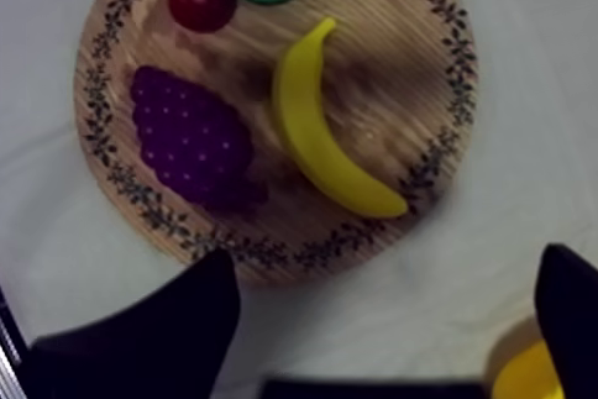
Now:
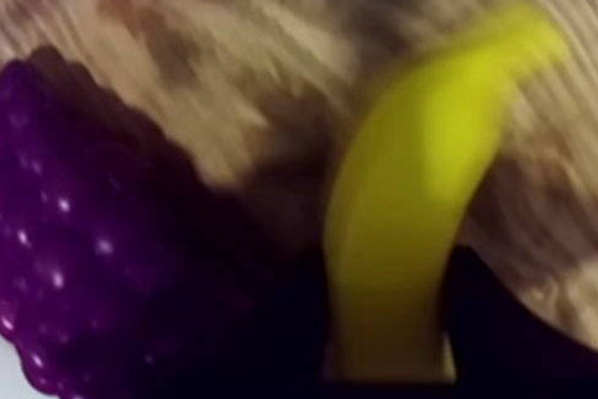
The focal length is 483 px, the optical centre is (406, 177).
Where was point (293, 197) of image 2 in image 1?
[260, 106]
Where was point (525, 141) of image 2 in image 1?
[347, 71]
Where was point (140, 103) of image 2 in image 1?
[197, 79]
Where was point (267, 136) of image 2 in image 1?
[247, 83]
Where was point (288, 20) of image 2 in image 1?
[252, 41]
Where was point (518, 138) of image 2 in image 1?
[343, 71]
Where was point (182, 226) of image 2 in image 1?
[222, 105]
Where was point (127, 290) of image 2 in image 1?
[206, 116]
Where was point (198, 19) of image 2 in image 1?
[218, 45]
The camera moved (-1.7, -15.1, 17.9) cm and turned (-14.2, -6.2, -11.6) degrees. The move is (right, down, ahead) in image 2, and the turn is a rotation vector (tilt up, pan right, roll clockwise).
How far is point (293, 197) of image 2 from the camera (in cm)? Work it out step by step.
Match in image 1: (260, 106)
Lens distortion: too large to triangulate
Estimated depth ~ 13.2 cm
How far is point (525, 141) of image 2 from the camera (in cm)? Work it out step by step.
Match in image 1: (347, 71)
Lens distortion: small
With the camera's turn undone = (347, 71) rotated by (14.2, 6.2, 11.6) degrees = (434, -68)
Parallax in y = -68 - 141 = -209 px
Pixels from centre = -68 - 177 = -245 px
Depth = (focal length * move down - pixels from centre * move ahead) / parallax = (483 * (-15.1) - (-245) * 17.9) / (-209) = (-7293.3 - (-4385.5)) / (-209) = -2907.8 / (-209) = 13.9 cm
